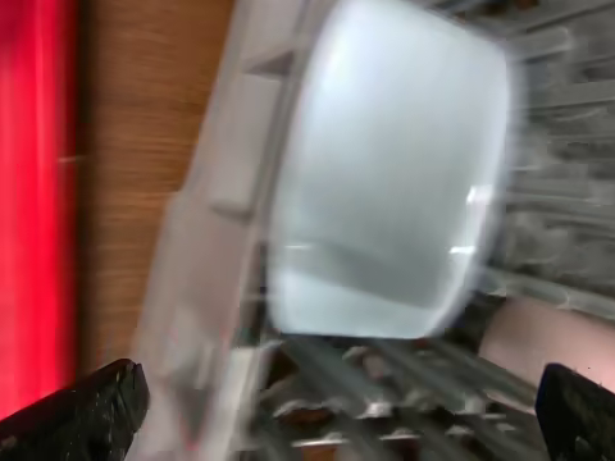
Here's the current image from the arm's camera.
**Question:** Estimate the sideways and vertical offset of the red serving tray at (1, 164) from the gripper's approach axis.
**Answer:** 13.0 cm to the left / 2.8 cm up

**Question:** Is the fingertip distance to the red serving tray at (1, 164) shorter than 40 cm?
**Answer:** yes

